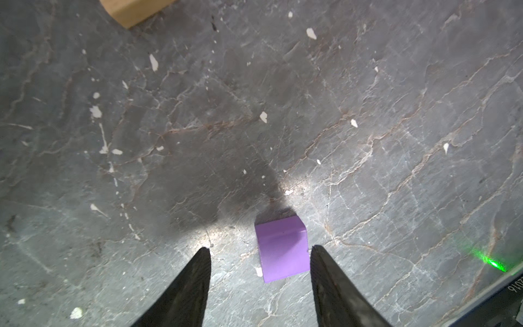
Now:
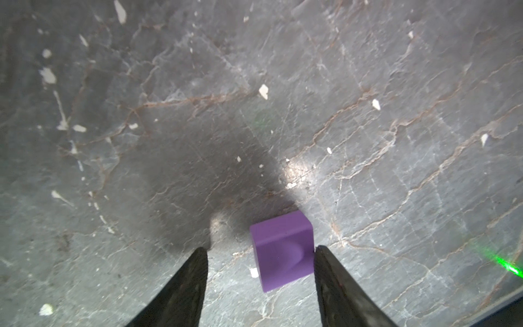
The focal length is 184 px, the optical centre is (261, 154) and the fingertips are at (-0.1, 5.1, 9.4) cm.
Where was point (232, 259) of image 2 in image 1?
[240, 259]
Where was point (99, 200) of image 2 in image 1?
[129, 211]
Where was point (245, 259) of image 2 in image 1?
[251, 259]
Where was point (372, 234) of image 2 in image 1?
[360, 233]
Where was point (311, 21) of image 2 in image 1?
[298, 62]
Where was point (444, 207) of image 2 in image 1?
[420, 207]
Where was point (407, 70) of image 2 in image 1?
[376, 96]
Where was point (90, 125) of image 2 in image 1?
[125, 149]
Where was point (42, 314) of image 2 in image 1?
[73, 317]
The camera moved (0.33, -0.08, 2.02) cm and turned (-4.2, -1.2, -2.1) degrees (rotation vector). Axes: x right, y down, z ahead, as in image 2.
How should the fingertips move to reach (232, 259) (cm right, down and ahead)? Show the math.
In image 1: (240, 259)
Lens distortion: small
With the camera's turn undone = (240, 259) rotated by (4.2, 1.2, 2.1) degrees = (241, 241)
Shift in y = 241 - 259 = -18 px
Pixels from centre = 241 - 154 = 87 px
Depth = (focal length × move down - pixels from centre × move ahead) / shift = (184 × (-0.08) - 87 × 2.02) / (-18) = (-14.72 - 175.74) / (-18) = -190.46 / (-18) = 10.6 cm
Right of the camera ≈ -1.7 cm
Down from the camera ≈ 5.6 cm
From the fingertips = (right, down, depth) - fingertips = (-1.7, 5.6, 10.6) - (-0.1, 5.1, 9.4) = (-1.6, 0.5, 1.2) cm
Between the fingers? maybe
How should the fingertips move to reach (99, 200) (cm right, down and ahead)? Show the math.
In image 1: (129, 211)
Lens distortion: small
With the camera's turn undone = (129, 211) rotated by (4.2, 1.2, 2.1) degrees = (135, 191)
Shift in x = 135 - 99 = 36 px
Pixels from centre = 135 - 261 = -126 px
Depth = (focal length × move right - pixels from centre × move ahead) / shift = (184 × 0.33 - (-126) × 2.02) / 36 = (60.72 - (-254.52)) / 36 = 315.24 / 36 = 8.8 cm
Right of the camera = (x - centre x) × depth / focal length = (99 - 261) × 8.8 / 184 = -7.7 cm
Down from the camera = (y - centre y) × depth / focal length = (200 - 154) × 8.8 / 184 = 2.2 cm
From the fingertips = (right, down, depth) - fingertips = (-7.7, 2.2, 8.8) - (-0.1, 5.1, 9.4) = (-7.6, -2.9, -0.6) cm
Between the fingers? no
